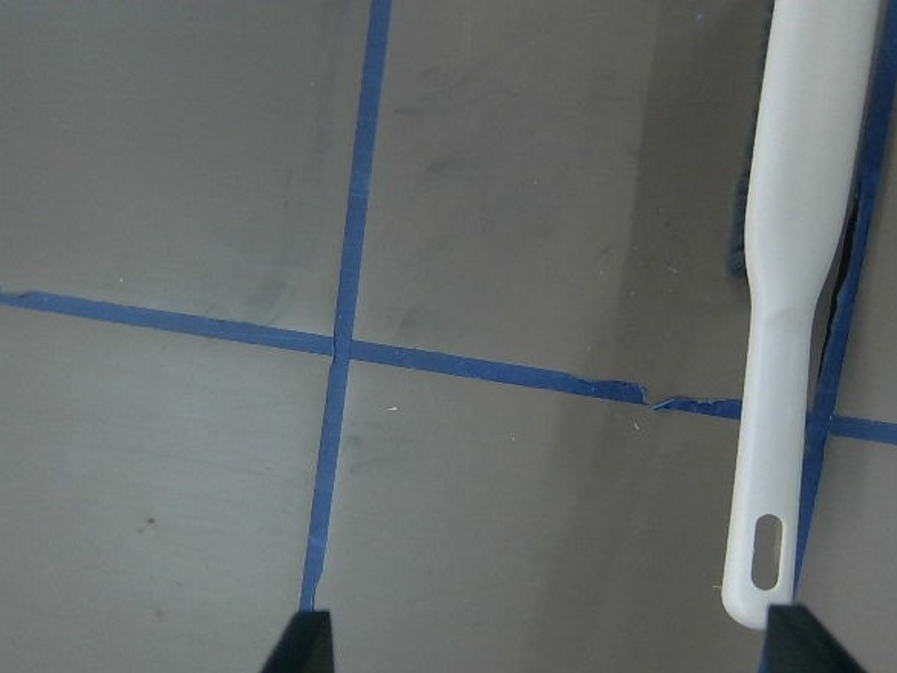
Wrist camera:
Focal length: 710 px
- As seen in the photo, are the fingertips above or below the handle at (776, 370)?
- below
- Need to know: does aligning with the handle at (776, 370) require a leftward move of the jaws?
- no
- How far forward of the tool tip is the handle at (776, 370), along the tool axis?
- 12.2 cm
